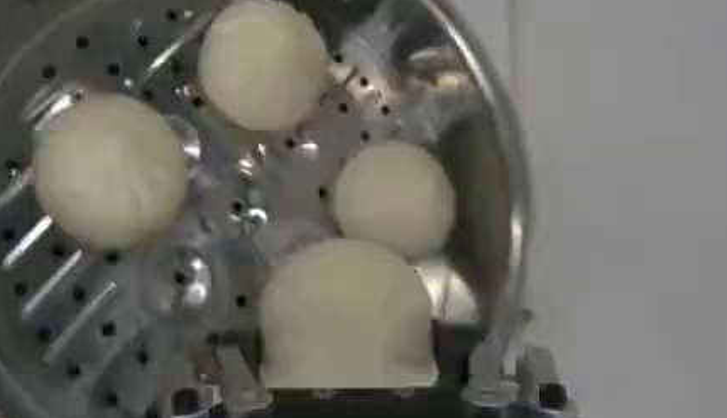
Operator: Range to the tray at (102, 310)? Measure in inches.
Robot: about 10.7 in
Operator: does the spot at (716, 385) sit further than 60 in away from the lens
Robot: no
Operator: Is the camera more than 20 in away from the spot at (714, 68)?
Robot: yes
Operator: what is distance of the spot at (306, 242) to the camera
Measure in inches.
Robot: about 12.7 in
